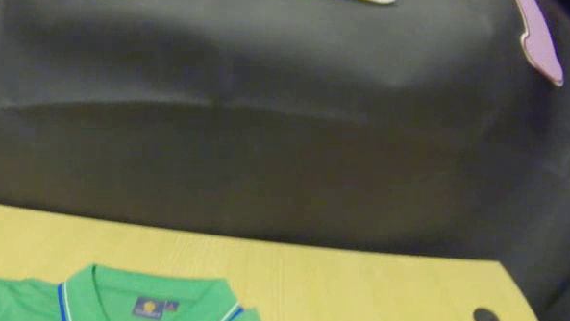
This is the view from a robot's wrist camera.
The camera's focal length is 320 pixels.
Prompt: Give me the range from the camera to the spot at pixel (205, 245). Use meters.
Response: Approximately 0.348m.

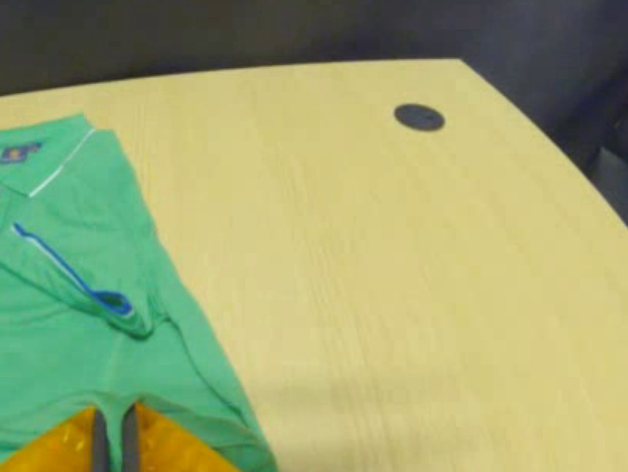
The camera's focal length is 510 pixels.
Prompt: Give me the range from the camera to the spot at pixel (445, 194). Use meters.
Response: Approximately 0.405m.

